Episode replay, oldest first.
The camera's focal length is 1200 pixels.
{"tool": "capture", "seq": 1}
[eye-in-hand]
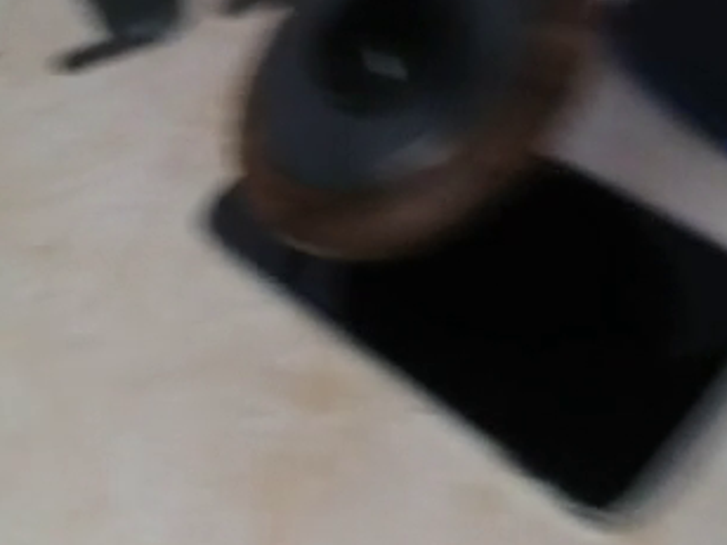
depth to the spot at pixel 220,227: 32 centimetres
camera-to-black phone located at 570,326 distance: 27 centimetres
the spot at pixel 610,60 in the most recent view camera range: 32 centimetres
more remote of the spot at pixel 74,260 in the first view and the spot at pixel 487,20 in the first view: the spot at pixel 74,260 in the first view
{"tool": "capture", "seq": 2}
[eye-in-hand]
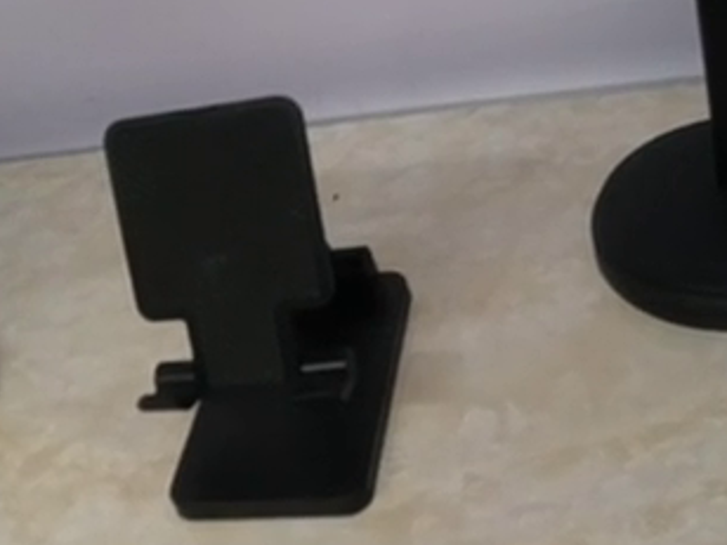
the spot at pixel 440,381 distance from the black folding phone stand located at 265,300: 8 centimetres
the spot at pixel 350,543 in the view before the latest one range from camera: 26 centimetres
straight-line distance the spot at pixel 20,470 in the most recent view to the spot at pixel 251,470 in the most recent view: 10 centimetres
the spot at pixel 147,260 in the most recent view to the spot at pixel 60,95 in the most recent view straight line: 29 centimetres
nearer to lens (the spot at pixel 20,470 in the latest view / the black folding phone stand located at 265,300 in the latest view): the black folding phone stand located at 265,300 in the latest view
